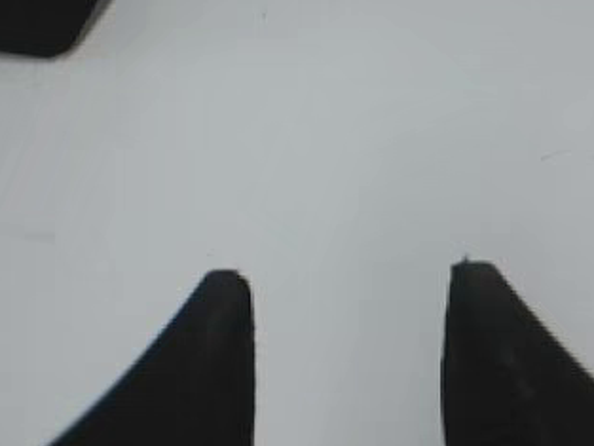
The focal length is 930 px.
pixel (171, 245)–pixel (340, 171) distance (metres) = 0.075
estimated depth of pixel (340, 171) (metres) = 0.390
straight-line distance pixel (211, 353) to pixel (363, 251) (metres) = 0.278
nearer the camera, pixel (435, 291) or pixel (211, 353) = pixel (211, 353)
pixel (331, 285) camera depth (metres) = 0.365
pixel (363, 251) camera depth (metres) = 0.371
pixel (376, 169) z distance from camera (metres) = 0.390
